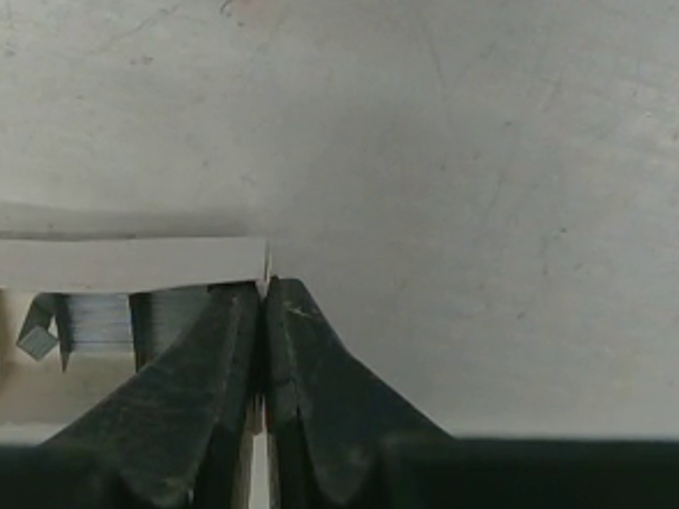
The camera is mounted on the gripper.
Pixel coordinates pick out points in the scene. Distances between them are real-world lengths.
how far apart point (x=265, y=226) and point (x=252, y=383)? Approximately 1.9 inches.
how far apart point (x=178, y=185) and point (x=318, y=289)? Approximately 1.2 inches.
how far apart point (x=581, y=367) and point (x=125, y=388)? Approximately 3.9 inches.
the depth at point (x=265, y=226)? Roughly 5.9 inches from the viewpoint.
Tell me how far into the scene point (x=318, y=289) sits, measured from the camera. Its depth is about 6.2 inches.
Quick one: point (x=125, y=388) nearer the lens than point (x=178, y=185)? yep
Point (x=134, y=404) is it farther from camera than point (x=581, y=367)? nope
